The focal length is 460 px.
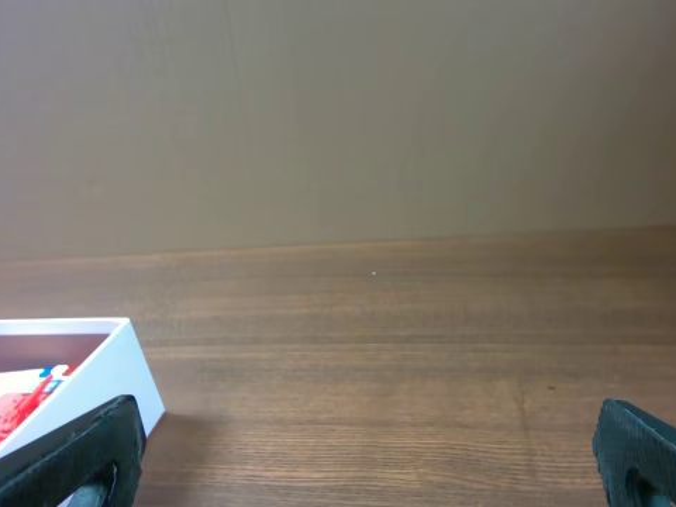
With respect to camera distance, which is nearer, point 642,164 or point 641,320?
point 641,320

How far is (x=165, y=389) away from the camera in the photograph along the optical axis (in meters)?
0.408

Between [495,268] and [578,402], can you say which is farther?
[495,268]

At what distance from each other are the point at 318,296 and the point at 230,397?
16.4 centimetres

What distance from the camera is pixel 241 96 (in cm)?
57.8

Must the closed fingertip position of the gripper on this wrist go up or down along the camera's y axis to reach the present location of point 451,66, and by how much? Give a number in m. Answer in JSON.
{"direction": "up", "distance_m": 0.253}

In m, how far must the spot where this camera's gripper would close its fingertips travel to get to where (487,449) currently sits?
0.248

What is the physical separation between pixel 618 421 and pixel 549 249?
0.511 metres

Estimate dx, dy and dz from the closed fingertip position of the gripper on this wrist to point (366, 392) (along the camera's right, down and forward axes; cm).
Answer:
(1.7, 7.8, 27.5)

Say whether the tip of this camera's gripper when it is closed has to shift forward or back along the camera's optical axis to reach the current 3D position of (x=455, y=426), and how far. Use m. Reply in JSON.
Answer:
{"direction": "forward", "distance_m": 0.230}

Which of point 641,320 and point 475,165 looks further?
point 475,165

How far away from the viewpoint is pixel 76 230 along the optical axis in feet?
2.313

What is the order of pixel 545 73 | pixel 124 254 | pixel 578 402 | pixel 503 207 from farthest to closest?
pixel 124 254, pixel 503 207, pixel 545 73, pixel 578 402

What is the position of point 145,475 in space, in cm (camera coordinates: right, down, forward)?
(-13.3, 15.4, 32.7)

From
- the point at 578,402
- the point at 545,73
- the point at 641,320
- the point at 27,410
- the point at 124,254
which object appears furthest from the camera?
the point at 124,254

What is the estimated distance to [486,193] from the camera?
1.926ft

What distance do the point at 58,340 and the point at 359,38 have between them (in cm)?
42.7

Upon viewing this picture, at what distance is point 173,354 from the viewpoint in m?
0.455

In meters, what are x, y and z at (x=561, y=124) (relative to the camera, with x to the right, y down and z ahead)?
(0.272, -0.157, 0.534)

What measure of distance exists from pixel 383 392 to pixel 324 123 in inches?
13.83

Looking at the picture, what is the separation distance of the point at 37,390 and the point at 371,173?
0.423 m

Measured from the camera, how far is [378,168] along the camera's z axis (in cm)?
59.3

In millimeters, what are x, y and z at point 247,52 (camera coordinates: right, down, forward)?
(-107, -240, 553)

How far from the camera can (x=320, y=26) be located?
1.729ft

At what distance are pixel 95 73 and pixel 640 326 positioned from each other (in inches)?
26.68

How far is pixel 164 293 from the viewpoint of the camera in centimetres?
57.4

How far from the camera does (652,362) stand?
350mm
